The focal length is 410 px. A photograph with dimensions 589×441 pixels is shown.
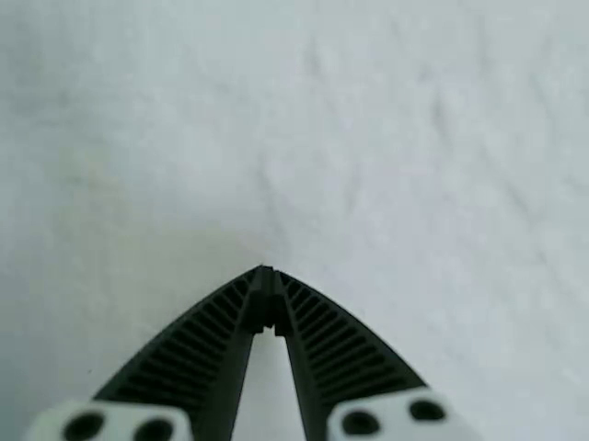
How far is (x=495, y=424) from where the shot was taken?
13.1 centimetres

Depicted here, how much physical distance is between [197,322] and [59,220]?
0.248ft

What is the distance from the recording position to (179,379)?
0.083m

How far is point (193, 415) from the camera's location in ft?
0.248

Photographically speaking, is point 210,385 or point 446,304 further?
point 446,304

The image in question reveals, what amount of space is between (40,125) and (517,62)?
0.516 feet

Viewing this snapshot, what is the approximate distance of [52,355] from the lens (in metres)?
0.143

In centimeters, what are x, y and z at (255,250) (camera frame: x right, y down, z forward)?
(-1.3, 1.0, 13.7)

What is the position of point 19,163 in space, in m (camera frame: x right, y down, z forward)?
(-0.094, -0.020, 0.144)

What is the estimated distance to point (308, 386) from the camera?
8.4 cm

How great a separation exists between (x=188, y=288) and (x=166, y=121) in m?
0.056

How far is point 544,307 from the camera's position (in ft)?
0.423

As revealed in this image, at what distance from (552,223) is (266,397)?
0.106 metres

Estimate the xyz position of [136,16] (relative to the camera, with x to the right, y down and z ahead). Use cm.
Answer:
(-5.2, -6.8, 13.9)

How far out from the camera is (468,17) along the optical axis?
12.9 cm

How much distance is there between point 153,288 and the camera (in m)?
0.140

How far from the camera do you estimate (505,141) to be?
0.129 metres

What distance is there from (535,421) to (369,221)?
8.1 centimetres

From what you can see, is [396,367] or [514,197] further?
[514,197]

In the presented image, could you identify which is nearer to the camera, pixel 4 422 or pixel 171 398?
pixel 171 398

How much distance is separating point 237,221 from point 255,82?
46 millimetres
